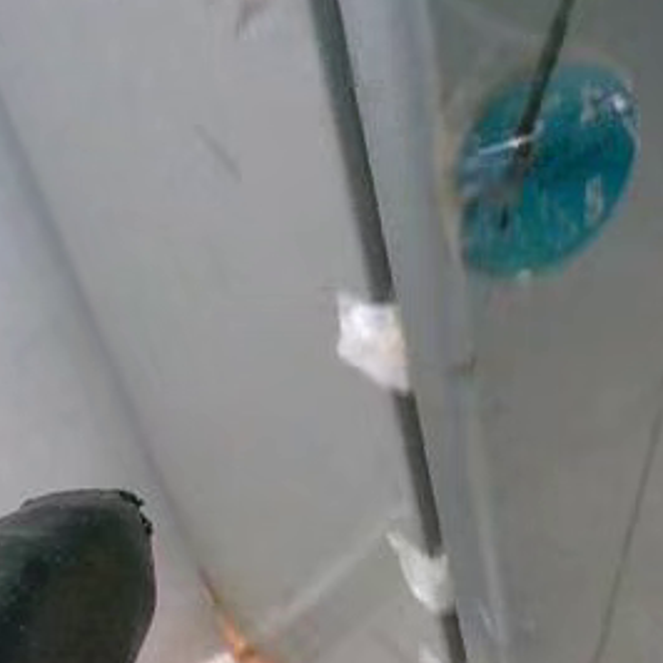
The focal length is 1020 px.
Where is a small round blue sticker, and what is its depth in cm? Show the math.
Pixel: (539, 198)
Endpoints: (545, 95), (545, 270)
Span in the image = 270 - 95 = 175 px
Actual span ≈ 5.5 cm
Distance = focal length × actual span / span in the image = 1020 × 5.5 / 175 = 32.1 cm
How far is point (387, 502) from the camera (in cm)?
40.9
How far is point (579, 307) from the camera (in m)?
0.352
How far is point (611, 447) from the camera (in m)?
0.402
